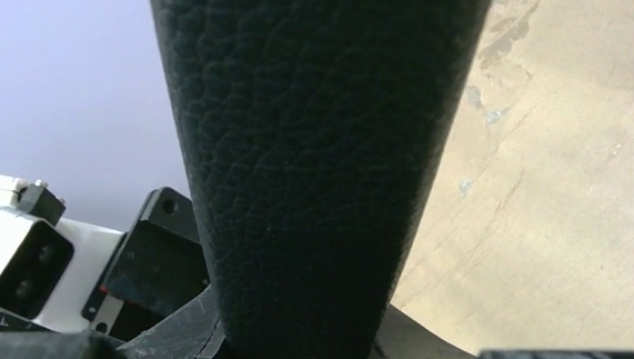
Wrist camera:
Prompt: how far between the surface at 552,228 and the surface at 525,133
[centimeters]
Response: 8.9

Prompt: What's the camera depth reading for the surface at 86,240, in centimeters?
Response: 24.3

Prompt: How far do you reckon the surface at 121,311 is from the surface at 200,152, in centimeters?
Response: 20.9

